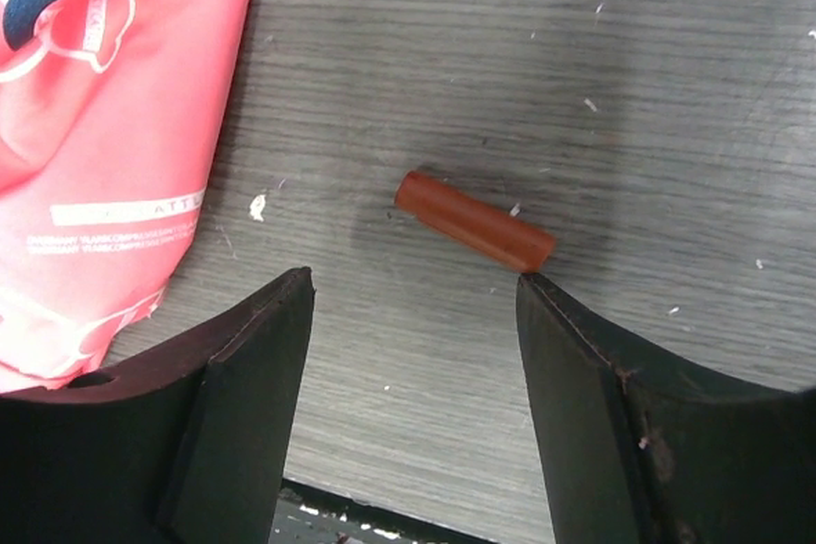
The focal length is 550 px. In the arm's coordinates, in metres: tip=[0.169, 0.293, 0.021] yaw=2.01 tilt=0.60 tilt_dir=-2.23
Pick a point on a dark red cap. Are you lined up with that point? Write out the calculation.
Dark red cap: pixel (475, 220)
Going straight down, the gripper lands at: (425, 266)
Error right in the image: about 0.016 m
Error up in the image: about 0.018 m
Image right, in the arm's axes = (cos(yaw), sin(yaw)) = (cos(2.01), sin(2.01)) = (-0.425, 0.905)
Image up, in the arm's axes = (-sin(yaw), cos(yaw)) = (-0.905, -0.425)
Move = error right * image right + error up * image up = 0.016 * (-0.425, 0.905) + 0.018 * (-0.905, -0.425) = (-0.023, 0.007) m
New position = tip + move = (0.169, 0.293) + (-0.023, 0.007) = (0.146, 0.300) m
Distance to move = sqrt((-0.023)^2 + 0.007^2) = 0.024 m
Lined up (within 0.02 m)? 0.024 >= 0.02, so no
